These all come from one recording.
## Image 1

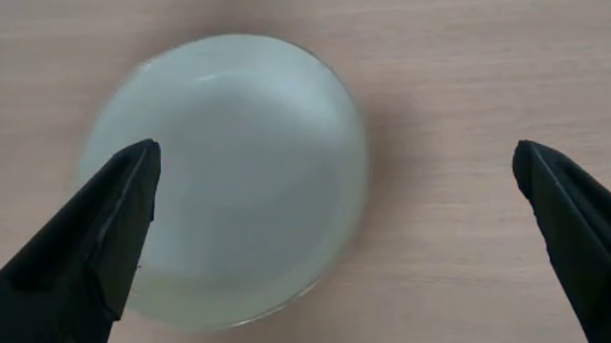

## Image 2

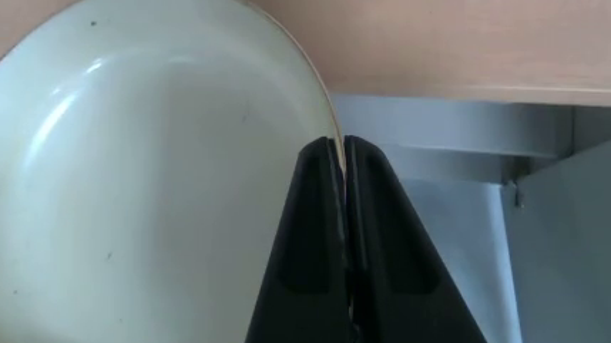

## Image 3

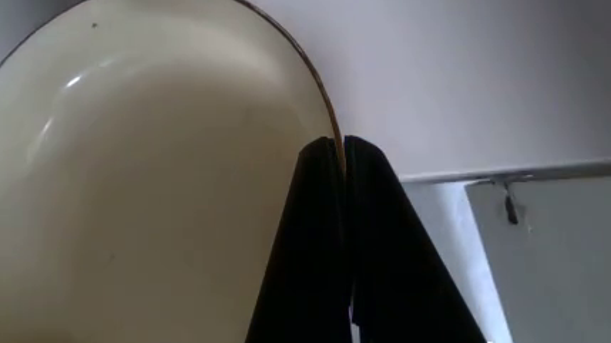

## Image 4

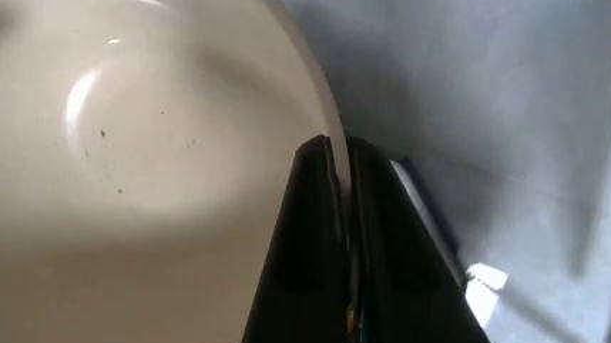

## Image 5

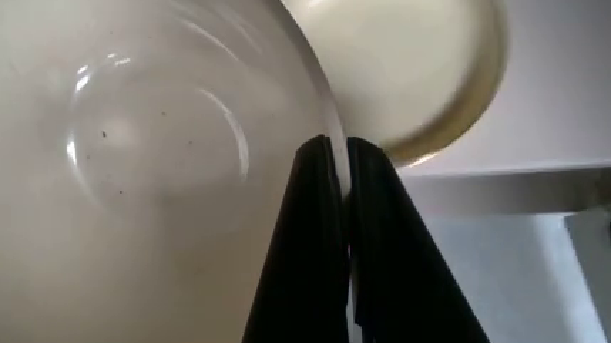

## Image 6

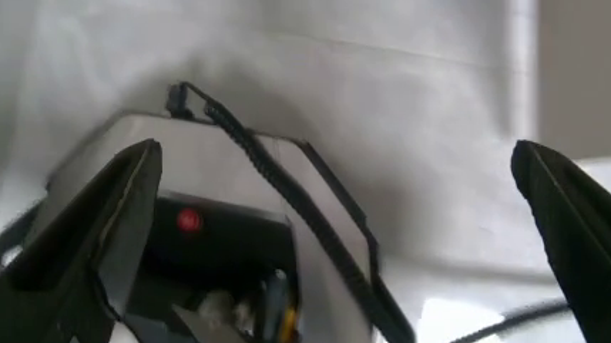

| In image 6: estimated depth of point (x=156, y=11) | 33 inches |
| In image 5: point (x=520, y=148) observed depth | 10 inches |
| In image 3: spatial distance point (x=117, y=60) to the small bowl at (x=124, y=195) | 2 inches |
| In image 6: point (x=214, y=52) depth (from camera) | 32 inches |
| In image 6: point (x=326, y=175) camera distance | 22 inches |
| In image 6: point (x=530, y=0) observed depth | 29 inches |
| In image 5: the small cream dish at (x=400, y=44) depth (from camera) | 10 inches |
